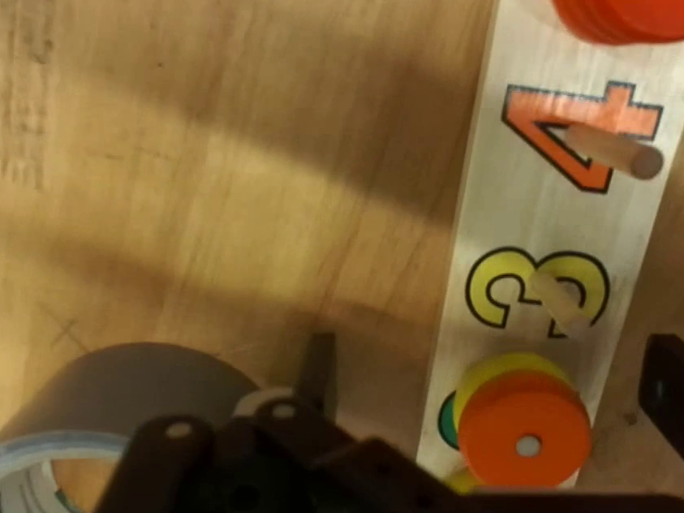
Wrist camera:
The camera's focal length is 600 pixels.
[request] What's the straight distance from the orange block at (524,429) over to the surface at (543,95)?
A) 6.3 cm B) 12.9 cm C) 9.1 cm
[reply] C
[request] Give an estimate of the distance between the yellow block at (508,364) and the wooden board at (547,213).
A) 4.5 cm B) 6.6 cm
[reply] A
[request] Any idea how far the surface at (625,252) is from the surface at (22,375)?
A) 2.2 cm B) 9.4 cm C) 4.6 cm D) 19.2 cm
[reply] D
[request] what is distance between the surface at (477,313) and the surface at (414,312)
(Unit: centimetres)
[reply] 2.1 cm
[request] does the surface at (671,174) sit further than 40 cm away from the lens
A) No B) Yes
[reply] A
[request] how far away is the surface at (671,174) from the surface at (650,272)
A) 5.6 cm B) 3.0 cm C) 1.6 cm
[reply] B
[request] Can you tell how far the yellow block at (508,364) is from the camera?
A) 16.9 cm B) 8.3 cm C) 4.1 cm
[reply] A
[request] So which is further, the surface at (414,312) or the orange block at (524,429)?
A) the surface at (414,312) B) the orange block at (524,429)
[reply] A
